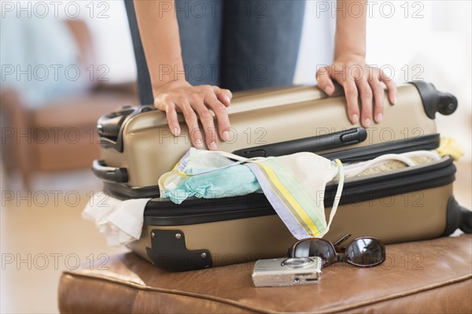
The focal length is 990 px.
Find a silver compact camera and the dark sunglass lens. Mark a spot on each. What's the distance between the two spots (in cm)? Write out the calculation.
Silver compact camera: pixel (287, 271), depth ≈ 136.3 cm
Dark sunglass lens: pixel (315, 249), depth ≈ 141.8 cm
Difference across the image ≈ 4.9 cm
Depth difference = 141.8 - 136.3 = 5.5 cm
Distance = √(difference across the image² + depth difference²) = √(4.9² + 5.5²) = 7.4 cm
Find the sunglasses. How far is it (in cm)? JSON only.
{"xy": [340, 253], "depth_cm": 144.7}
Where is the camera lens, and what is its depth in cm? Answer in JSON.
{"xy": [296, 262], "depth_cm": 138.9}
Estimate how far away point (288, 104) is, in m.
1.575
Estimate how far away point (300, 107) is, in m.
1.543
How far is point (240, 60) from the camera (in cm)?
189.4
